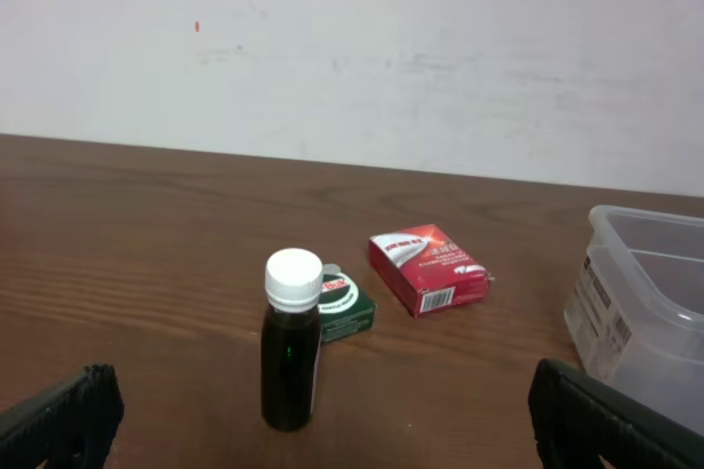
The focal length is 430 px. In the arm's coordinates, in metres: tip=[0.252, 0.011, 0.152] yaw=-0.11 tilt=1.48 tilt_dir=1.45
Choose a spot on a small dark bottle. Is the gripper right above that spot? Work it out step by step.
Small dark bottle: at (292, 271)
Going straight down, the gripper lands: below the image
Gap right in the image ≈ -0.006 m
Gap up in the image ≈ 0.109 m
Image right, in the arm's axes = (cos(yaw), sin(yaw)) = (cos(-0.11), sin(-0.11)) = (0.994, -0.110)
Image up, in the arm's axes = (-sin(yaw), cos(yaw)) = (0.110, 0.994)
Move = gap right × image right + gap up × image up = -0.006 × (0.994, -0.110) + 0.109 × (0.110, 0.994) = (0.006, 0.109) m
New position = tip + move = (0.252, 0.011) + (0.006, 0.109) = (0.258, 0.120) m
Distance to move = √(0.006² + 0.109²) = 0.109 m
Lined up (within 0.02 m)? 0.109 ≥ 0.02, so no
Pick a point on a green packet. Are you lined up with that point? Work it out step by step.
Green packet: at (346, 307)
Going straight down, the gripper lands: below the image
Gap right in the image ≈ 0.035 m
Gap up in the image ≈ 0.182 m
Image right, in the arm's axes = (cos(yaw), sin(yaw)) = (cos(-0.11), sin(-0.11)) = (0.994, -0.110)
Image up, in the arm's axes = (-sin(yaw), cos(yaw)) = (0.110, 0.994)
Move = gap right × image right + gap up × image up = 0.035 × (0.994, -0.110) + 0.182 × (0.110, 0.994) = (0.055, 0.177) m
New position = tip + move = (0.252, 0.011) + (0.055, 0.177) = (0.307, 0.188) m
Distance to move = √(0.055² + 0.177²) = 0.185 m
Lined up (within 0.02 m)? 0.185 ≥ 0.02, so no
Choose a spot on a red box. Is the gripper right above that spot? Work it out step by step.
Red box: at (432, 273)
Going straight down, the gripper lands: below the image
Gap right in the image ≈ 0.109 m
Gap up in the image ≈ 0.219 m
Image right, in the arm's axes = (cos(yaw), sin(yaw)) = (cos(-0.11), sin(-0.11)) = (0.994, -0.110)
Image up, in the arm's axes = (-sin(yaw), cos(yaw)) = (0.110, 0.994)
Move = gap right × image right + gap up × image up = 0.109 × (0.994, -0.110) + 0.219 × (0.110, 0.994) = (0.132, 0.206) m
New position = tip + move = (0.252, 0.011) + (0.132, 0.206) = (0.384, 0.217) m
Distance to move = √(0.132² + 0.206²) = 0.245 m
Lined up (within 0.02 m)? 0.245 ≥ 0.02, so no
